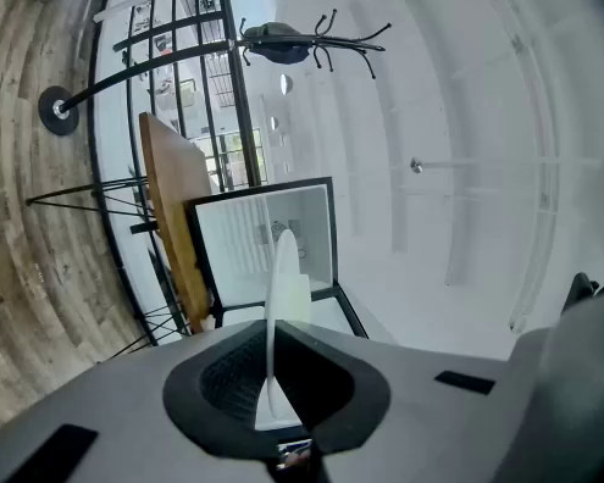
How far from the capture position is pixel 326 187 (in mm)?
728

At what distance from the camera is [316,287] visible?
2.688ft

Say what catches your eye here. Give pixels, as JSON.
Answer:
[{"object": "plate", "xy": [282, 301]}, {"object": "open fridge", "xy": [262, 238]}]

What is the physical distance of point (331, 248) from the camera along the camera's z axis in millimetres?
789

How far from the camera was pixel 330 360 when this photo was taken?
0.218 feet

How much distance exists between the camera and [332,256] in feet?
2.631

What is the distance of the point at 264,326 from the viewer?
0.095 m

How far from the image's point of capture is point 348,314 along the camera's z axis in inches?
27.93

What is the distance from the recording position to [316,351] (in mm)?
72
